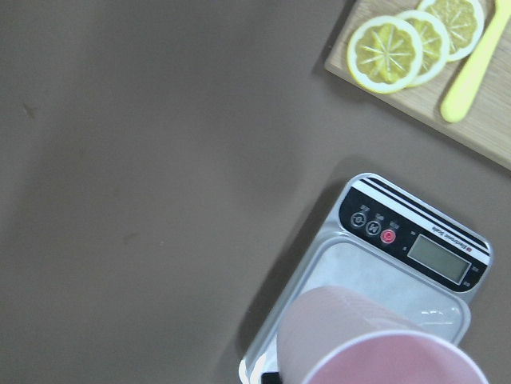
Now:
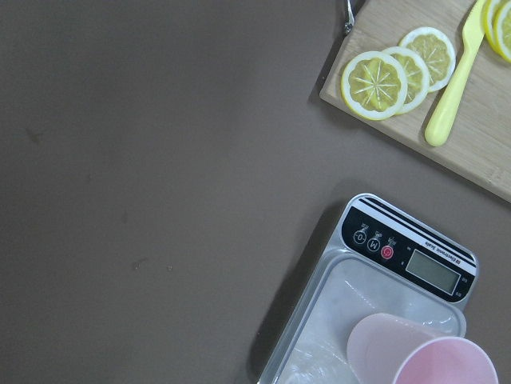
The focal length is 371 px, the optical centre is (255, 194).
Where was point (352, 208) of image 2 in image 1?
[352, 188]
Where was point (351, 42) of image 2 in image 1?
[362, 6]
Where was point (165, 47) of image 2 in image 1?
[159, 13]
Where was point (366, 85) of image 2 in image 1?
[375, 54]
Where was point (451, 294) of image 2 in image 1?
[458, 283]
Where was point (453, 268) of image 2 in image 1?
[463, 256]
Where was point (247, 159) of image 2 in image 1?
[242, 133]
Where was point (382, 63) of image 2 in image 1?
[395, 29]
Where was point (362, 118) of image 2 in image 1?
[369, 91]
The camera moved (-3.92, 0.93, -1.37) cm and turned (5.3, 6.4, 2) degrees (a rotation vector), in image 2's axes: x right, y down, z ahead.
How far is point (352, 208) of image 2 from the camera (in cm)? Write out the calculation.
In image 1: (352, 188)
Lens distortion: small
Without the rotation = (352, 188) rotated by (-5.3, -6.4, -2) degrees = (309, 220)
Parallax in x = 309 - 352 = -43 px
Pixels from centre = 309 - 255 = 54 px
Depth = (focal length * move right - pixels from centre * move ahead) / parallax = (371 * (-3.92) - 54 * (-1.37)) / (-43) = (-1454.32 - (-73.98)) / (-43) = -1380.34 / (-43) = 32.1 cm
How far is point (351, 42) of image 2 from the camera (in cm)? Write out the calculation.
In image 1: (362, 6)
Lens distortion: small
Without the rotation = (362, 6) rotated by (-5.3, -6.4, -2) degrees = (309, 49)
Parallax in x = 309 - 351 = -42 px
Pixels from centre = 309 - 255 = 54 px
Depth = (focal length * move right - pixels from centre * move ahead) / parallax = (371 * (-3.92) - 54 * (-1.37)) / (-42) = (-1454.32 - (-73.98)) / (-42) = -1380.34 / (-42) = 32.9 cm
